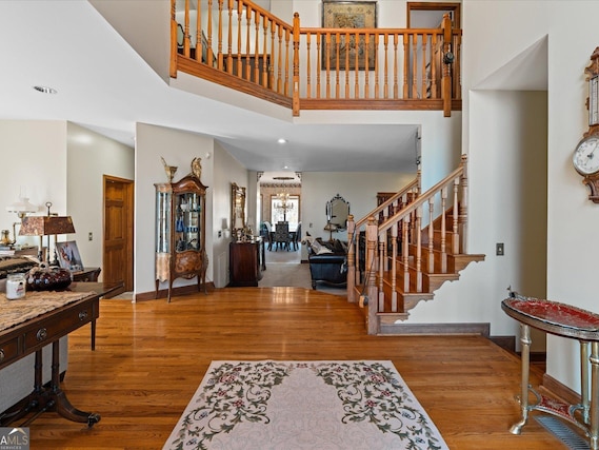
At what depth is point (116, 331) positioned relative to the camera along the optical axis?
118 inches

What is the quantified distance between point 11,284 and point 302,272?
5899 mm

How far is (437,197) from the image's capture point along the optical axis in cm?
405

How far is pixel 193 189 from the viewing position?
13.8 feet

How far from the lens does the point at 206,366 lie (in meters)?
2.35

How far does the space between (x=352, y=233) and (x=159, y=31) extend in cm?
324

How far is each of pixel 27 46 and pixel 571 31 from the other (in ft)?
12.2

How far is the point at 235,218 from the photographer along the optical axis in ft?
20.9

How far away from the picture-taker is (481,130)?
2.94 m

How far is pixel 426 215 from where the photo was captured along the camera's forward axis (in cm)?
431

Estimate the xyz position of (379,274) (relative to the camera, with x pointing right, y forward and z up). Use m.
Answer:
(0.85, 3.08, -0.52)

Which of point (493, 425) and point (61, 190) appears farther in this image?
point (61, 190)

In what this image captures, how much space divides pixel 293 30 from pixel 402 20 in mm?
2329

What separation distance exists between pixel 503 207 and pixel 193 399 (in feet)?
10.6

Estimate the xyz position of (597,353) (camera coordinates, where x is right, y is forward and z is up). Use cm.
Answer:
(145, 142, -63)

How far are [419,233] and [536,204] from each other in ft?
3.90

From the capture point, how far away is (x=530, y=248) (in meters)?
2.94

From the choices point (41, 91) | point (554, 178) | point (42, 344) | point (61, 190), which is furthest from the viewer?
point (61, 190)

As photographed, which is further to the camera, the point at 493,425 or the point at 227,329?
the point at 227,329

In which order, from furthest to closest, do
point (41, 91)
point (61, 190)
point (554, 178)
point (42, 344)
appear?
point (61, 190) > point (41, 91) > point (554, 178) > point (42, 344)

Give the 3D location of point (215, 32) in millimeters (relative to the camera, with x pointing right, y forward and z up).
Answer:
(-1617, 5580, 3703)

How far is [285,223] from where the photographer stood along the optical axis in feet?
38.2

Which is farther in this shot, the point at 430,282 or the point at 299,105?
the point at 299,105
